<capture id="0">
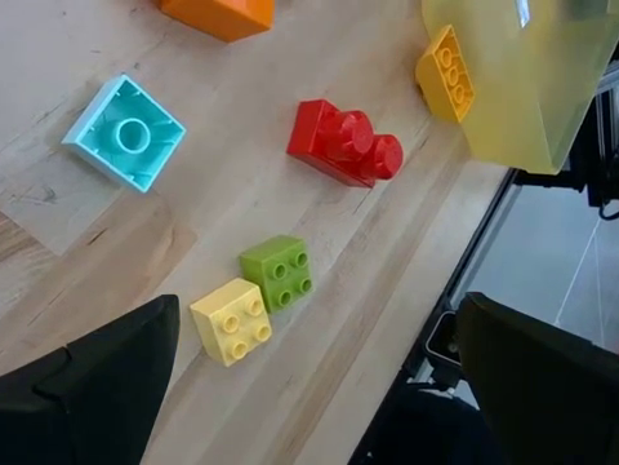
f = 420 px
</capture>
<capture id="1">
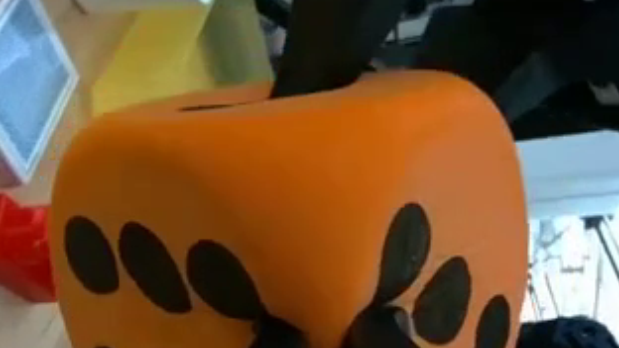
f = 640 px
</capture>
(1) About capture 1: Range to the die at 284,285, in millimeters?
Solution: 106 mm
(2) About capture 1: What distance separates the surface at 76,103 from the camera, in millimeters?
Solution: 389 mm
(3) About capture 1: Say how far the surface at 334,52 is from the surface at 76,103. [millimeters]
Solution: 287 mm
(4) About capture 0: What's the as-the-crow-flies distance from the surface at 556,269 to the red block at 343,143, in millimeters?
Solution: 3818 mm
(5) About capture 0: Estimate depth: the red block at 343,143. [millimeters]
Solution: 222 mm
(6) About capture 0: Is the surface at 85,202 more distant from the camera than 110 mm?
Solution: yes
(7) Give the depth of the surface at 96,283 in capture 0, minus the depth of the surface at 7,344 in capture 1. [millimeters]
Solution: -121 mm
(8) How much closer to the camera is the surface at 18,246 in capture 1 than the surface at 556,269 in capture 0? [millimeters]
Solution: 3213 mm
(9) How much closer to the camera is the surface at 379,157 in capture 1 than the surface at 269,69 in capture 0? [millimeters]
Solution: 107 mm
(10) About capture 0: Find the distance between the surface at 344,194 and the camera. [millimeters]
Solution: 280 mm
